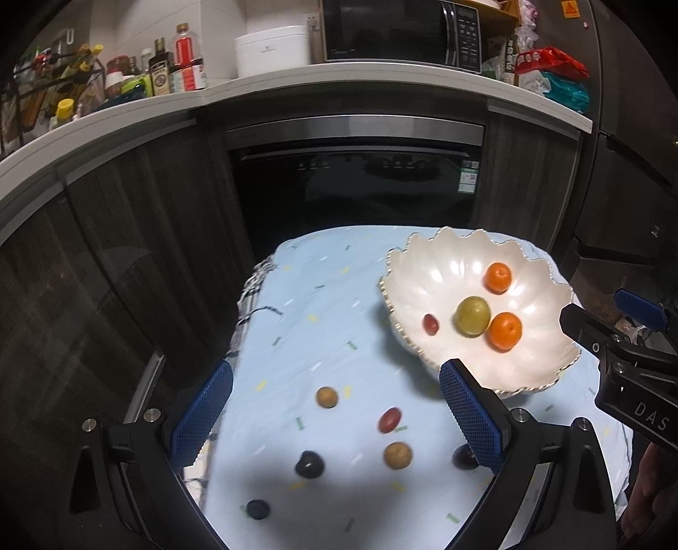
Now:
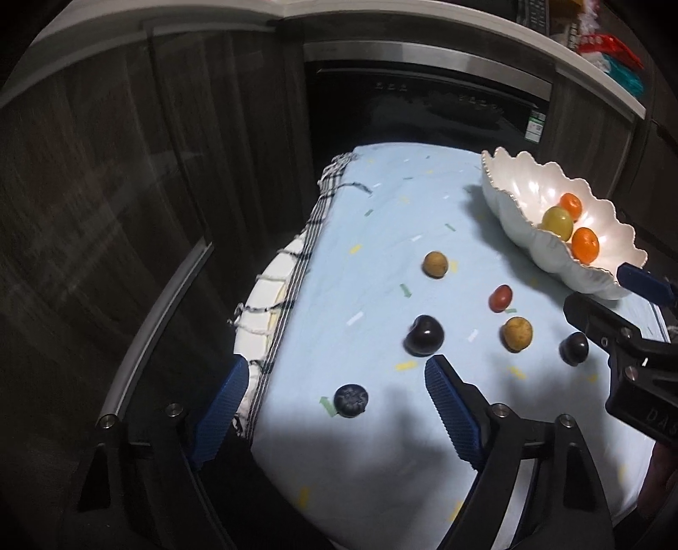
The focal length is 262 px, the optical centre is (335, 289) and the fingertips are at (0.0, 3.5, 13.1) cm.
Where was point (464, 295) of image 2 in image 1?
[353, 422]
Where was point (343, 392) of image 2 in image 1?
[251, 505]
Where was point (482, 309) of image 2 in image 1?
[369, 433]
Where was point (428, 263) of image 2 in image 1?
[320, 398]
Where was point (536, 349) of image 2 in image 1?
[418, 465]
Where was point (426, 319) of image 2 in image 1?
[309, 454]
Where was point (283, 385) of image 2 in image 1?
[215, 497]
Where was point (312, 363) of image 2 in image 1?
[231, 483]
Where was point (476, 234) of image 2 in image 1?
[379, 347]
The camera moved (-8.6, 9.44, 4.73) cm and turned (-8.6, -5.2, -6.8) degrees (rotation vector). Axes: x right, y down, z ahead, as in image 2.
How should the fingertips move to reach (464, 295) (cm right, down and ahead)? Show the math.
Match in image 1: (353, 422)
Lens distortion: too large to triangulate
Depth ~ 20.9 cm
Right of the camera ~ 11.2 cm
Down from the camera ~ 0.6 cm
From the fingertips = (right, down, depth) - fingertips = (11.2, 0.6, 20.9) - (0.0, 3.5, 13.1) = (11.2, -2.9, 7.8) cm
Would closing now pinch that exact spot? no
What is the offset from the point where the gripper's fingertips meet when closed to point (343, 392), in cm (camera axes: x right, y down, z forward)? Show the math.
Match in image 1: (251, 505)
Lens distortion: too large to triangulate
Depth ~ 15.2 cm
Right of the camera ~ 0.5 cm
Down from the camera ~ 6.4 cm
From the fingertips = (right, down, depth) - fingertips = (0.5, 6.4, 15.2) - (0.0, 3.5, 13.1) = (0.5, 2.9, 2.1) cm
Would closing now pinch that exact spot? no
